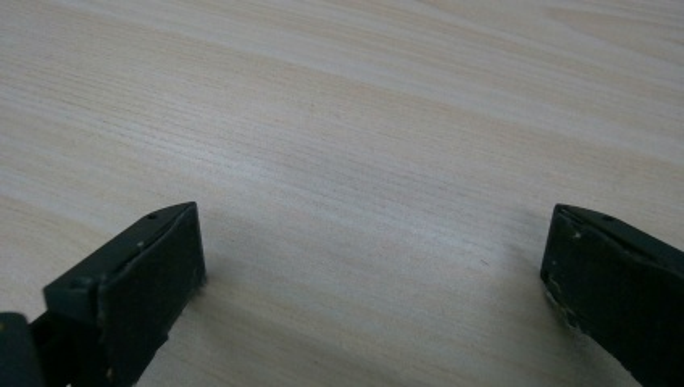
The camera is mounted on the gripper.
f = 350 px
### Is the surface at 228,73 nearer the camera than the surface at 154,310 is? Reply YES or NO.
NO

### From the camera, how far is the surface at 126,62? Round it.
The surface at 126,62 is at a depth of 0.14 meters.

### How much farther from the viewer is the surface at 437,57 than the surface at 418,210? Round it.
The distance from the camera to the surface at 437,57 exceeds that to the surface at 418,210 by 0.03 meters.

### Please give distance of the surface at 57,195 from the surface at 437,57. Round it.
The surface at 57,195 and the surface at 437,57 sit about 0.14 meters from each other.

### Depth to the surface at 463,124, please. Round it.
The surface at 463,124 has a depth from the camera of 0.12 meters.

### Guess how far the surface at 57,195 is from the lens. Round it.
Looking through the camera, the surface at 57,195 is about 0.11 meters away.

